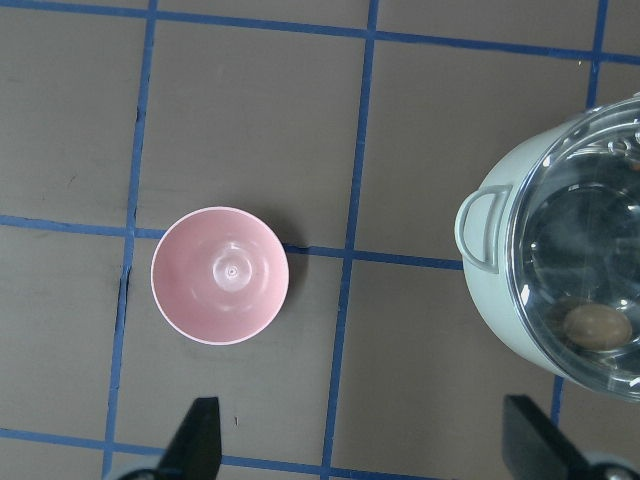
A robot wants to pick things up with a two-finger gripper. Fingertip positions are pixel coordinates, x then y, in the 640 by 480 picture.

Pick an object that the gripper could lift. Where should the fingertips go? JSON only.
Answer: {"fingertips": [[229, 266], [291, 303]]}

